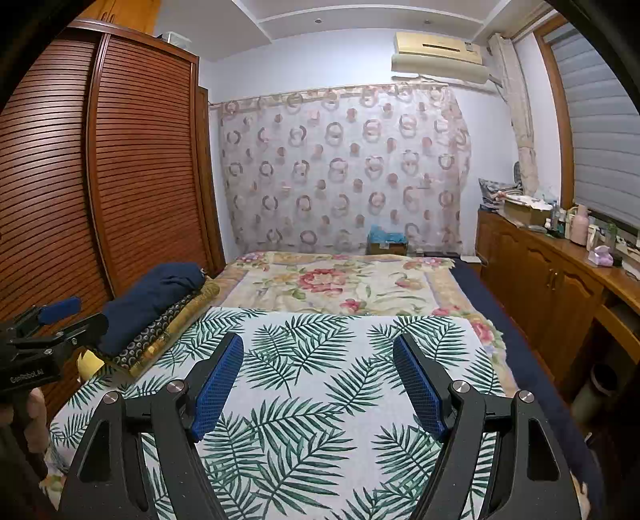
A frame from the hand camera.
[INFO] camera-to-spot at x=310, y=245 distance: 6.9 feet
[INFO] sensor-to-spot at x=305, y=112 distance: 5.7 feet
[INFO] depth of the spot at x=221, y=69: 5.4 feet
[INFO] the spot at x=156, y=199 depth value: 2.9 feet
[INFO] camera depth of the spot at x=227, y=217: 7.1 feet
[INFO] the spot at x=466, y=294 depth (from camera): 3.0 feet
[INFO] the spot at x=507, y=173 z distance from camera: 5.3 feet
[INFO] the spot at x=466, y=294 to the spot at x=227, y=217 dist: 6.6 feet
